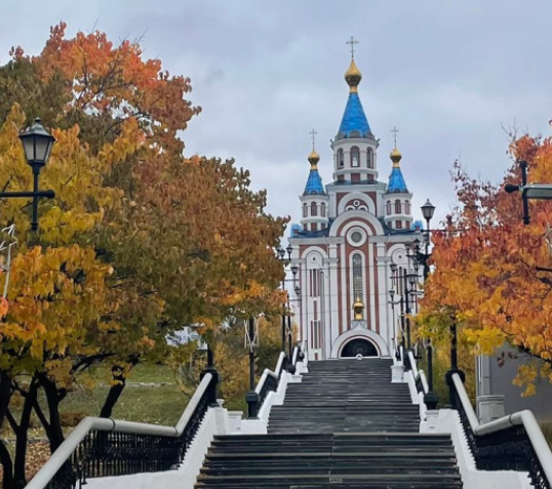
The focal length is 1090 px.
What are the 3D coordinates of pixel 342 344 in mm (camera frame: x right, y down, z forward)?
(4335, 6554, 71642)

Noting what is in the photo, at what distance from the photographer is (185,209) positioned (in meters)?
16.7

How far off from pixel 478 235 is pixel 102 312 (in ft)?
30.4

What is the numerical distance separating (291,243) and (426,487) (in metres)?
58.6

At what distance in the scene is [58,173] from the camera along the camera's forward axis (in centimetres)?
1312

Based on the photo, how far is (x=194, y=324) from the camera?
17993 mm

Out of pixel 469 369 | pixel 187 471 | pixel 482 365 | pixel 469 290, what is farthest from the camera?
pixel 469 369

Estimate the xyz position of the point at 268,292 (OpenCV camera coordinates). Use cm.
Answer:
(-16, 101, 2297)

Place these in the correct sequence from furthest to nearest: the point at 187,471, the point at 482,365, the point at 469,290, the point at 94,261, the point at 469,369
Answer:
the point at 469,369 → the point at 482,365 → the point at 469,290 → the point at 187,471 → the point at 94,261

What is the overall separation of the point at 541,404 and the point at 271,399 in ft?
25.0

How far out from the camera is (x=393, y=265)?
73530mm

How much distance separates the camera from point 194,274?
1493cm

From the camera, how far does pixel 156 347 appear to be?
1670 cm

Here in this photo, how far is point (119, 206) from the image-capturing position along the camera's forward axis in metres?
14.1

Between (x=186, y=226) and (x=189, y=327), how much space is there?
9.84 feet

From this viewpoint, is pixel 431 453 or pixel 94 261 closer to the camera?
pixel 94 261

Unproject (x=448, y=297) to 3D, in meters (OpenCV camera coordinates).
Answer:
(3.73, 1.15, 23.52)

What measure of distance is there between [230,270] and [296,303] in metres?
57.6

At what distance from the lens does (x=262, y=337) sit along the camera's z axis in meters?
48.7

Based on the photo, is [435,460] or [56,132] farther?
[435,460]

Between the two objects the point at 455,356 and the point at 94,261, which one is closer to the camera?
the point at 94,261

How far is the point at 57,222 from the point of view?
13027 mm

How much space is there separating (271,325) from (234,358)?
25.2 feet
